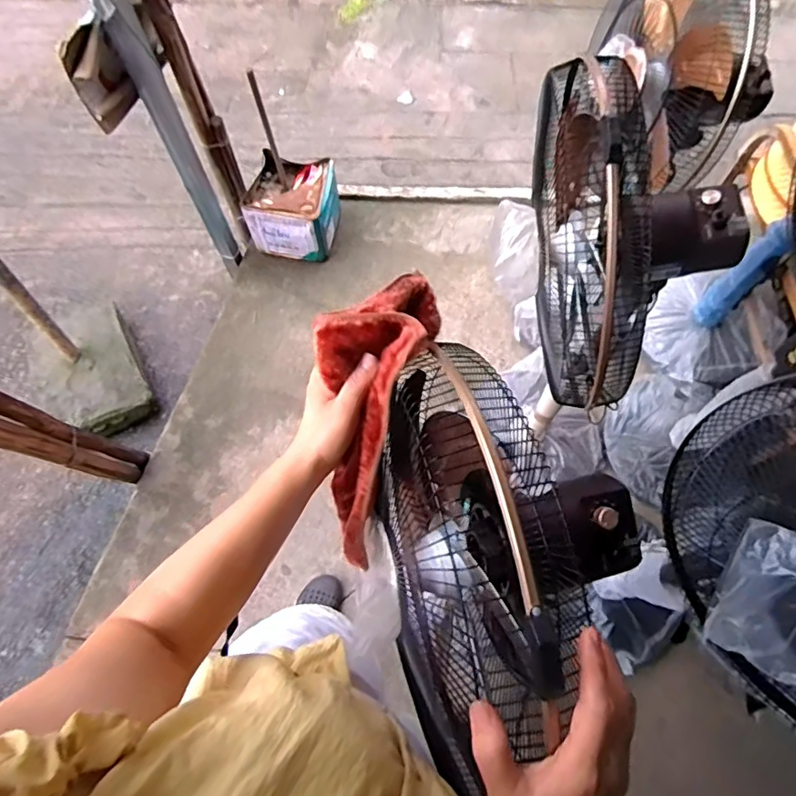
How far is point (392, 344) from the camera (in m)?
0.457
